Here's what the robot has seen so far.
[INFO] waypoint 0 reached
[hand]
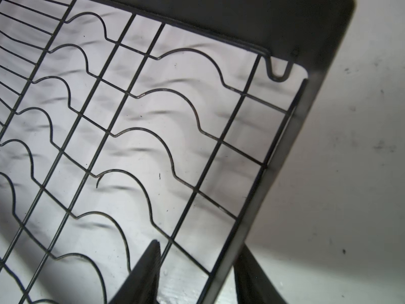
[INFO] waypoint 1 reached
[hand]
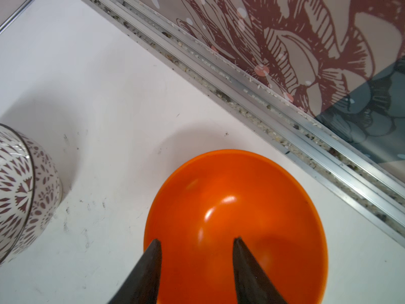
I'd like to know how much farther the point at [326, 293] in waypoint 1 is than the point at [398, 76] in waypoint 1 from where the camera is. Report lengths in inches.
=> Approximately 0.8 inches.
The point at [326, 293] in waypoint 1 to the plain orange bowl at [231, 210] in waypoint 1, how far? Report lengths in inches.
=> Approximately 4.1 inches.
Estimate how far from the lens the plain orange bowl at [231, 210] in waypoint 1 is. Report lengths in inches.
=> Approximately 5.6 inches.
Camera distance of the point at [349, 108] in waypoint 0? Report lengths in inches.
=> Approximately 4.9 inches.
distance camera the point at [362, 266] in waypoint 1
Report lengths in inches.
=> Approximately 5.9 inches.
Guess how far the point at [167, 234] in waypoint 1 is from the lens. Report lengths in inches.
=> Approximately 4.8 inches.
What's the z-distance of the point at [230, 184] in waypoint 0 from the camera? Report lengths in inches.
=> Approximately 5.1 inches.
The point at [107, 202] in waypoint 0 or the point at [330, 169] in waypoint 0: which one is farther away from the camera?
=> The point at [107, 202] in waypoint 0.
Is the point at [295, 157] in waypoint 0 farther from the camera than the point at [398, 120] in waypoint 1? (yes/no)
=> No.
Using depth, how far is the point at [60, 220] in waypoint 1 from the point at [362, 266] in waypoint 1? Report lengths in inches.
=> Approximately 11.2 inches.
